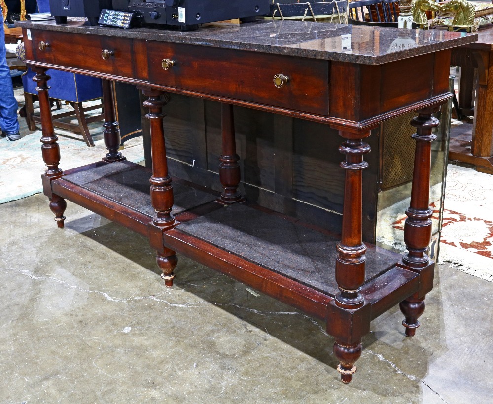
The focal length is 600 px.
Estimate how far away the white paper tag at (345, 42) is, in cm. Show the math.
Edges: (346, 34), (346, 50)
True size ≈ 4.7 cm
Size in pixels = 50 − 34 = 16 px
Depth = focal length × true size ÷ size in pixels = 600 × 4.7 ÷ 16 = 176.2 cm
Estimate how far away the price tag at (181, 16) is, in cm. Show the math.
Edges: (181, 7), (181, 22)
True size ≈ 5.4 cm
Size in pixels = 22 − 7 = 15 px
Depth = focal length × true size ÷ size in pixels = 600 × 5.4 ÷ 15 = 216.0 cm
